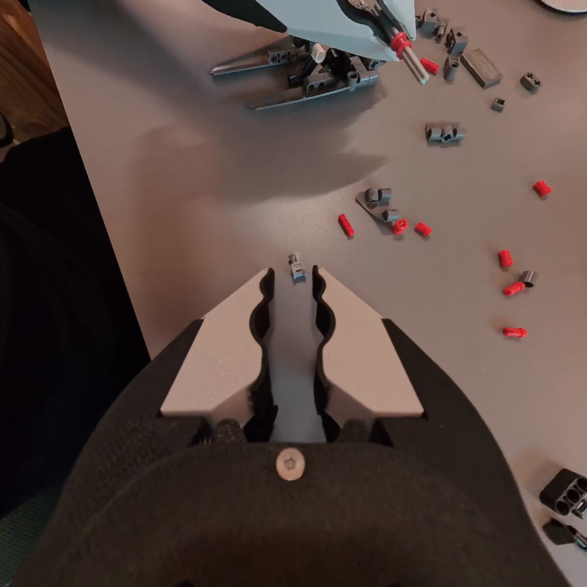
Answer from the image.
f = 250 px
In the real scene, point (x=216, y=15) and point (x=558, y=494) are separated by 400 mm, point to point.
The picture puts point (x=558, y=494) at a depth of 123 mm.
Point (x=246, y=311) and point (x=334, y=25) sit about 149 mm from each other.
